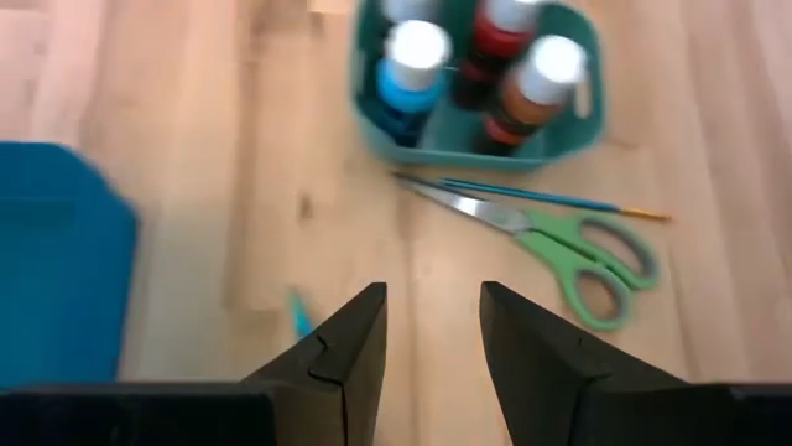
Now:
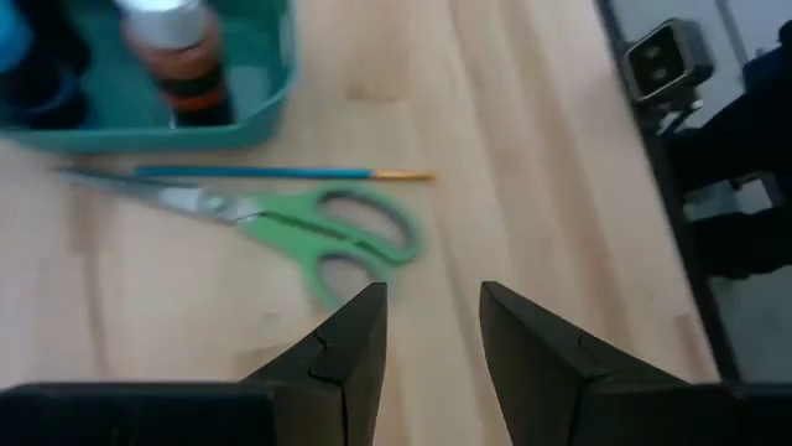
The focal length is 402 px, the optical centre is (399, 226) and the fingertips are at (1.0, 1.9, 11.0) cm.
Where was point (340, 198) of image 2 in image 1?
[593, 226]
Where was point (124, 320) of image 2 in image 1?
[428, 296]
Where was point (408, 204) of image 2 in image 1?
[647, 239]
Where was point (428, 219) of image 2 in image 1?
[663, 254]
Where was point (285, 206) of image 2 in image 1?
[553, 226]
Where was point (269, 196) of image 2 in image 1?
[540, 216]
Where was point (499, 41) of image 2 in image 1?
[737, 103]
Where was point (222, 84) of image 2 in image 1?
[536, 130]
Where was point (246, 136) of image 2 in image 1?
[531, 167]
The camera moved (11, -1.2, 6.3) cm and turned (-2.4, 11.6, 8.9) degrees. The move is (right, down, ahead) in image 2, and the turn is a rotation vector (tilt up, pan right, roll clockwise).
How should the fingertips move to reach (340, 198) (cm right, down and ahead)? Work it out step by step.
Match in image 1: (593, 226)
Lens distortion: small
Corrected for the turn = (593, 226) rotated by (2.4, -11.6, -8.9) degrees = (498, 188)
Parallax in x = 498 - 340 = 158 px
Pixels from centre = 498 - 399 = 99 px
Depth = (focal length * move right - pixels from centre * move ahead) / parallax = (402 * 11 - 99 * 6.3) / 158 = (4422 - 623.7) / 158 = 3798.3 / 158 = 24.0 cm
Right of the camera = (x - centre x) * depth / focal length = (340 - 399) * 24.0 / 402 = -3.5 cm
Down from the camera = (y - centre y) * depth / focal length = (198 - 226) * 24.0 / 402 = -1.7 cm
Offset = (right, down, depth) - fingertips = (-3.5, -1.7, 24.0) - (1.0, 1.9, 11.0) = (-4.5, -3.6, 13.0) cm
Between the fingers? no
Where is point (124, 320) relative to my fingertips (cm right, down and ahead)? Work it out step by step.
Match in image 1: (428, 296)
Lens distortion: small
Corrected for the turn = (428, 296) rotated by (2.4, -11.6, -8.9) degrees = (356, 280)
Parallax in x = 356 - 124 = 232 px
Pixels from centre = 356 - 399 = -43 px
Depth = (focal length * move right - pixels from centre * move ahead) / parallax = (402 * 11 - (-43) * 6.3) / 232 = (4422 - (-270.9)) / 232 = 4692.9 / 232 = 20.2 cm
Right of the camera: about -14.0 cm
Down from the camera: about 4.8 cm
Offset = (right, down, depth) - fingertips = (-14.0, 4.8, 20.2) - (1.0, 1.9, 11.0) = (-15.0, 2.9, 9.2) cm
Between the fingers? no
